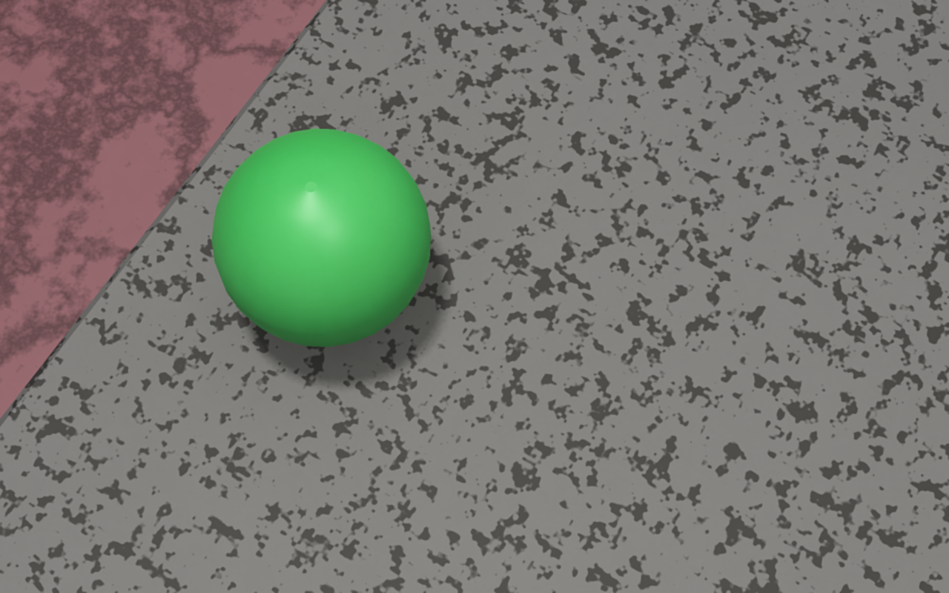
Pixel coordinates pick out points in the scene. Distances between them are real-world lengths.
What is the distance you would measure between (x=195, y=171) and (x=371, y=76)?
0.042 metres

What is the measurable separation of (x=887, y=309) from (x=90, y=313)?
15.5 centimetres

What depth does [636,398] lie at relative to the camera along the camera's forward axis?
0.912 ft

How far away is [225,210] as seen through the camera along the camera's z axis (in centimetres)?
25.8

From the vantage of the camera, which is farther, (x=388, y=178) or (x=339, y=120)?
(x=339, y=120)

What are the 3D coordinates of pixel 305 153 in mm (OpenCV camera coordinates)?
(-29, -25, 256)

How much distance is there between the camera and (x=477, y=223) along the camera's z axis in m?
0.293

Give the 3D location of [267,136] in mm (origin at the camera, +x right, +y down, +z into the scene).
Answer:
(-42, -33, 301)

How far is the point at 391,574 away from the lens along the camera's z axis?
265 mm

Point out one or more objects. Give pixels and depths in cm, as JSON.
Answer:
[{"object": "ball", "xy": [321, 237], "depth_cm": 25.0}]

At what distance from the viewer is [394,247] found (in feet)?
0.838

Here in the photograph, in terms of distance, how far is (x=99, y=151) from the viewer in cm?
137.0

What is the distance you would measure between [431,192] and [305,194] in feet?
0.162

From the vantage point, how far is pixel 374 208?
0.253 metres

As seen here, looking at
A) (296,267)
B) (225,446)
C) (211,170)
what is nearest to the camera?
(296,267)

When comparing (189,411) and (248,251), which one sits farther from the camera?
(189,411)

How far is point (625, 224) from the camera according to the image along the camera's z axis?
0.960 ft
